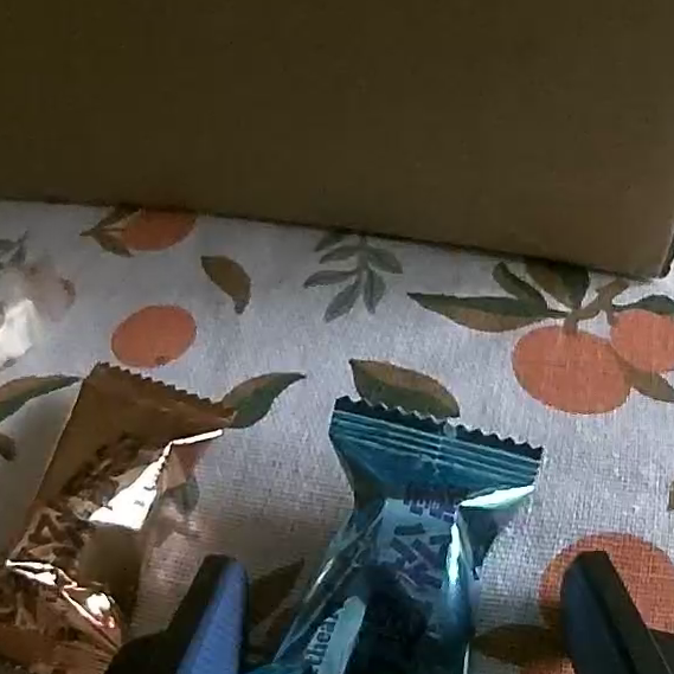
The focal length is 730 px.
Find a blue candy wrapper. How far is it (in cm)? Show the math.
Pixel: (389, 609)
Endpoints: (296, 582), (474, 635)
Size in the image = √((474 - 296)² + (635 - 582)²) = 186 px
Physical size ≈ 3.0 cm
Depth = focal length · physical size / size in the image = 730 · 3.0 / 186 = 11.8 cm
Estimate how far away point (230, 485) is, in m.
0.140
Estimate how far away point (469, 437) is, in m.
0.126
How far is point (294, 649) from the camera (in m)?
0.109
